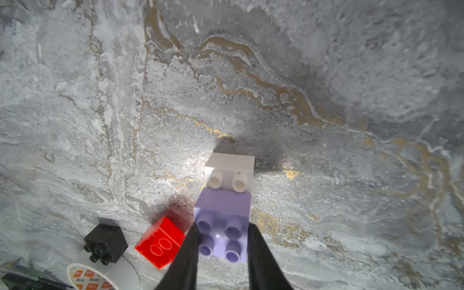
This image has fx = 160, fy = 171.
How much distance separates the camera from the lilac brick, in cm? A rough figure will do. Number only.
9
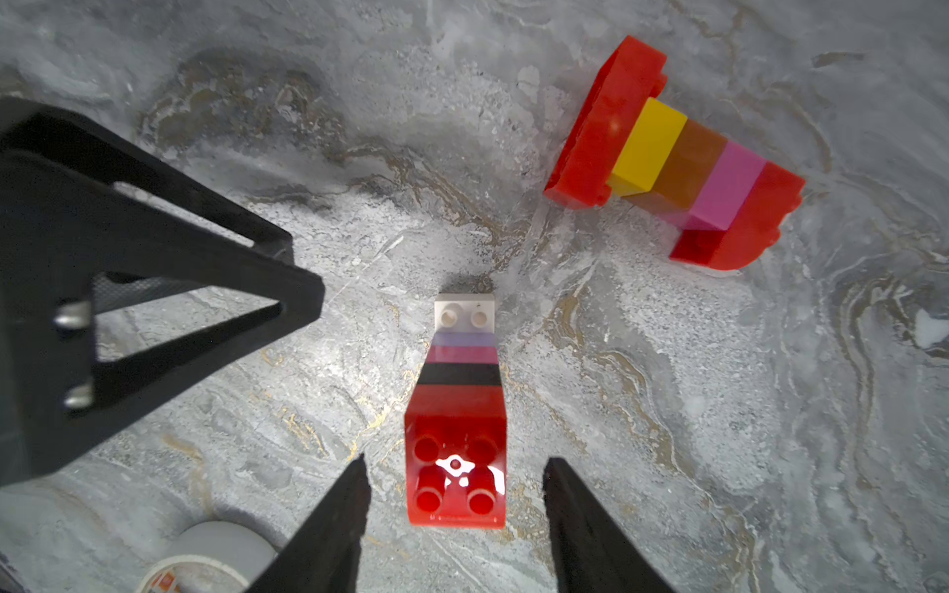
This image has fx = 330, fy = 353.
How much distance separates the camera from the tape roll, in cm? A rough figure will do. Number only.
21
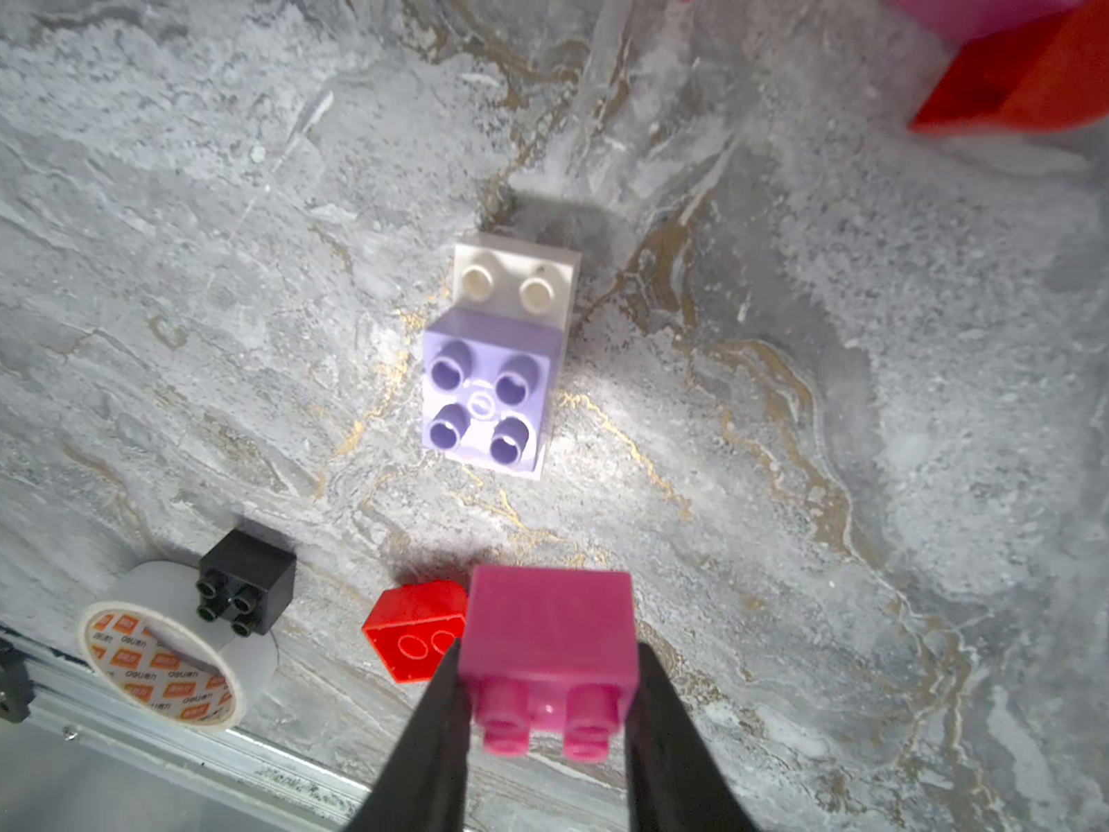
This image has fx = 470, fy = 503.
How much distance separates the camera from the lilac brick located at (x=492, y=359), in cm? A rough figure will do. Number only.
11
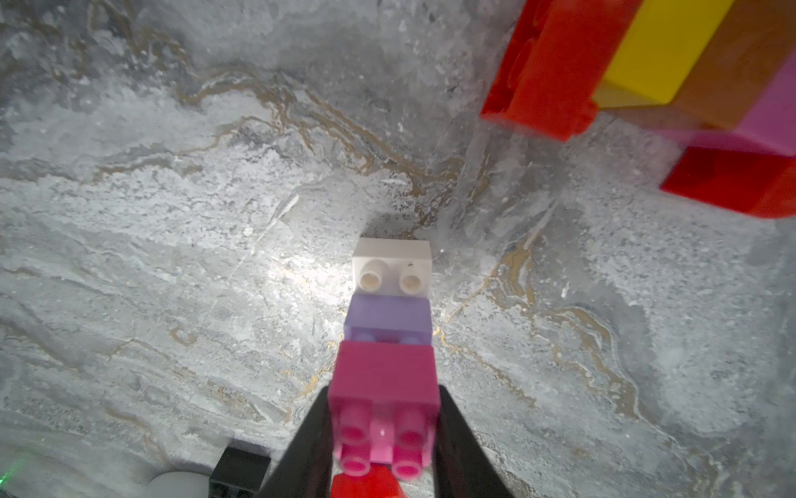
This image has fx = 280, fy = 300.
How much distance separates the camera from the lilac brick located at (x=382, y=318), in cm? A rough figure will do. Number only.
10
